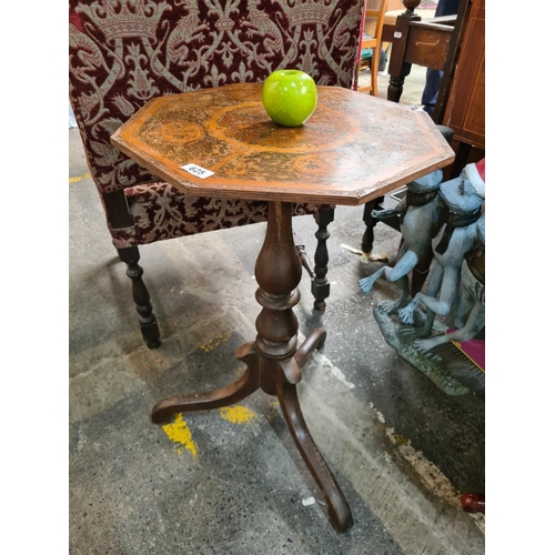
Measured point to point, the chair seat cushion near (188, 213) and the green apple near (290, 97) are 16.7 inches apart.
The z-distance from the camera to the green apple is 32.7 inches.
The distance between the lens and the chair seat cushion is 46.6 inches.
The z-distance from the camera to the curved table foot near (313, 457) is 41.0 inches.
